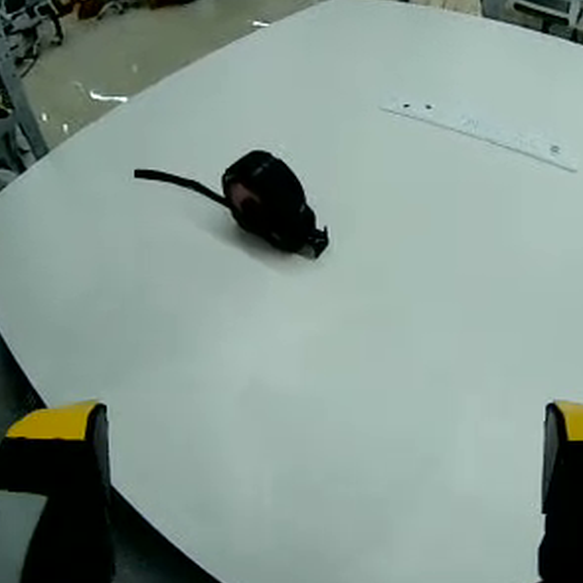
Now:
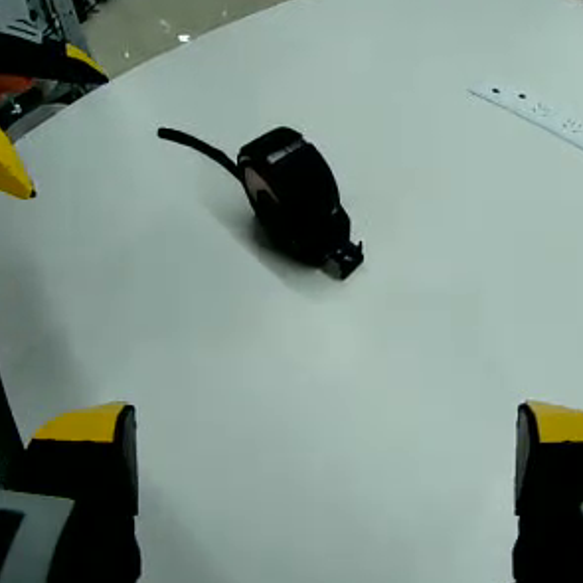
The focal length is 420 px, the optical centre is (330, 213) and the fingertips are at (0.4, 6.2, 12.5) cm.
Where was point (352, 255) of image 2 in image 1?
[320, 238]
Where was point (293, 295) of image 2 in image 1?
[276, 279]
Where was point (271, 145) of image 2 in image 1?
[251, 164]
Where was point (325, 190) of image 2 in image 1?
[294, 193]
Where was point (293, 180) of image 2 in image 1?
[269, 188]
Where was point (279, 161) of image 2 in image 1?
[259, 174]
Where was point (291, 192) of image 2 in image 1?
[271, 196]
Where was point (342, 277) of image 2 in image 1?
[315, 257]
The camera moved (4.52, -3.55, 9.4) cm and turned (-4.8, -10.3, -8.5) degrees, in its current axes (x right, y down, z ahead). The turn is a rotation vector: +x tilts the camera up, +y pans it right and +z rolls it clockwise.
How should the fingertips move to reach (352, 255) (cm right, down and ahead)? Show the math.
Same point in image 1: (320, 238)
Lens distortion: small
Corrected for the turn = (320, 238) rotated by (4.8, 10.3, 8.5) degrees = (395, 207)
Shift in y = 207 − 255 = -48 px
Pixels from centre = 207 − 213 = -6 px
Depth = (focal length × move down − pixels from centre × move ahead) / shift = (420 × (-3.55) − (-6) × 9.4) / (-48) = (-1491 − (-56.4)) / (-48) = -1434.6 / (-48) = 29.9 cm
Right of the camera = (x − centre x) × depth / focal length = (352 − 330) × 29.9 / 420 = 1.6 cm
Down from the camera = (y − centre y) × depth / focal length = (255 − 213) × 29.9 / 420 = 3.0 cm
Offset = (right, down, depth) − fingertips = (1.6, 3.0, 29.9) − (0.4, 6.2, 12.5) = (1.2, -3.2, 17.4) cm
Between the fingers? no
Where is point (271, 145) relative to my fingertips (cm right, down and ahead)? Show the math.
Same point in image 1: (251, 164)
Lens distortion: small
Corrected for the turn = (251, 164) rotated by (4.8, 10.3, 8.5) degrees = (337, 123)
Shift in x = 337 − 271 = 66 px
Pixels from centre = 337 − 330 = 7 px
Depth = (focal length × move right − pixels from centre × move ahead) / shift = (420 × 4.52 − 7 × 9.4) / 66 = (1898.4 − 65.8) / 66 = 1832.6 / 66 = 27.8 cm
Right of the camera ≈ -4.0 cm
Down from the camera ≈ -4.6 cm
Offset = (right, down, depth) − fingertips = (-4.0, -4.6, 27.8) − (0.4, 6.2, 12.5) = (-4.4, -10.8, 15.3) cm
Between the fingers? no
